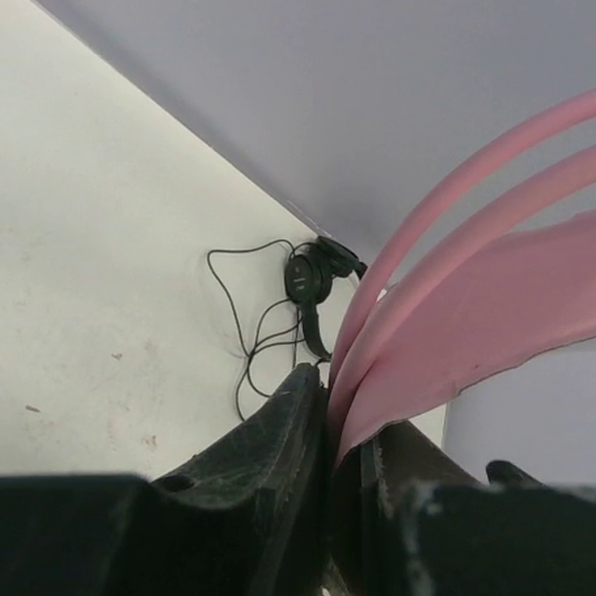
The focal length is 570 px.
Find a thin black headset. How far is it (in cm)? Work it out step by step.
Location: (321, 263)
Opposite edges: (301, 327), (336, 243)
Size in the image = √((336 − 301)² + (327 − 243)²) = 91 px
Physical size ≈ 12.6 cm
Depth = focal length × physical size ÷ size in the image = 570 × 12.6 ÷ 91 = 78.9 cm
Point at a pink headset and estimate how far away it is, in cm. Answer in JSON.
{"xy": [510, 294], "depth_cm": 9.2}
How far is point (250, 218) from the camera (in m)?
0.728
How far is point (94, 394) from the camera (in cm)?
54.2
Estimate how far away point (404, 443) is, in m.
0.092
